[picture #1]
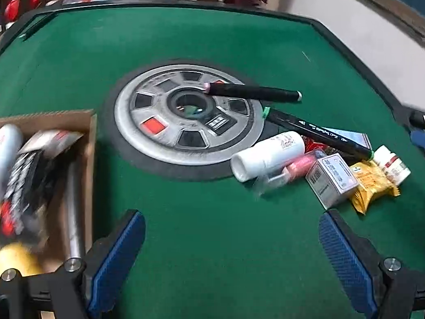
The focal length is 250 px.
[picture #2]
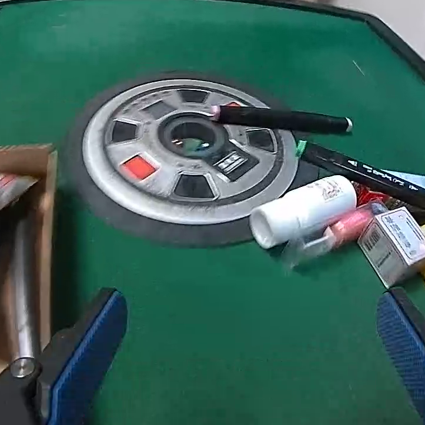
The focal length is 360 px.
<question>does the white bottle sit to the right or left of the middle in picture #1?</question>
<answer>right</answer>
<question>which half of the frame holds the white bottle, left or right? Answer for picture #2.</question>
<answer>right</answer>
